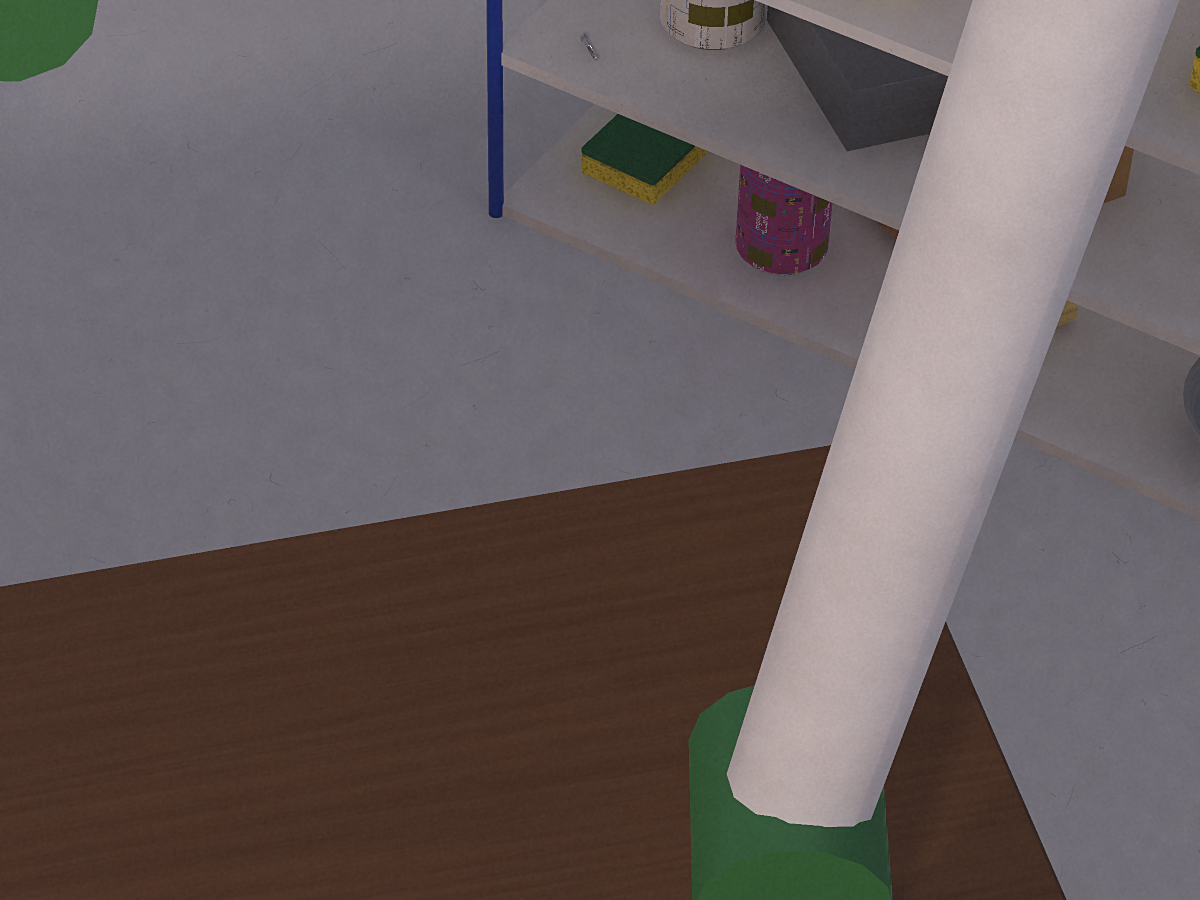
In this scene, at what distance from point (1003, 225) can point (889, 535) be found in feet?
0.362

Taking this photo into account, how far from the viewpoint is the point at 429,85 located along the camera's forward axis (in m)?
2.661

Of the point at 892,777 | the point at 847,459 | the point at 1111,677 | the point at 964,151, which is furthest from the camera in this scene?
the point at 1111,677

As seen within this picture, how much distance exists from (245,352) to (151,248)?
14.5cm

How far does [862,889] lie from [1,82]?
6.174ft

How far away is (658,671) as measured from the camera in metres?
1.201

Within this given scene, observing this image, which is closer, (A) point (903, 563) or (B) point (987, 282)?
(B) point (987, 282)

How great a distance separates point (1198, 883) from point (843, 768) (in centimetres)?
125.8

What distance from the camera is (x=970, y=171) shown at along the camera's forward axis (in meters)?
0.743

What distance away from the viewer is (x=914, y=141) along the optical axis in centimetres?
236.2

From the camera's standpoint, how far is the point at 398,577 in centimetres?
123.3

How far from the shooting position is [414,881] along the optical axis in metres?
1.130

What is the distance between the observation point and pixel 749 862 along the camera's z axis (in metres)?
0.910

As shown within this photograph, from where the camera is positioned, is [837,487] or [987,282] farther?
[837,487]

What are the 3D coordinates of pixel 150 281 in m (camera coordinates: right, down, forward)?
(-0.355, -0.133, 2.485)

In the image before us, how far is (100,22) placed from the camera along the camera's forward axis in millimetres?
2714

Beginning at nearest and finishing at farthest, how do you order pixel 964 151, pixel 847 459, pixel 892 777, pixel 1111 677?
pixel 964 151 → pixel 847 459 → pixel 892 777 → pixel 1111 677

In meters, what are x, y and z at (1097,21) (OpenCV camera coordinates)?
(0.111, -0.096, 0.703)

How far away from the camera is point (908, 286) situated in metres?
0.777

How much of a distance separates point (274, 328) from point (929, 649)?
1.624 metres

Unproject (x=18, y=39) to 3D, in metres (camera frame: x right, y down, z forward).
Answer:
(-0.148, -0.105, 0.804)

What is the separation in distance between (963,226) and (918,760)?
0.454 meters

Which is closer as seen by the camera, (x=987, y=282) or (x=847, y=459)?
(x=987, y=282)
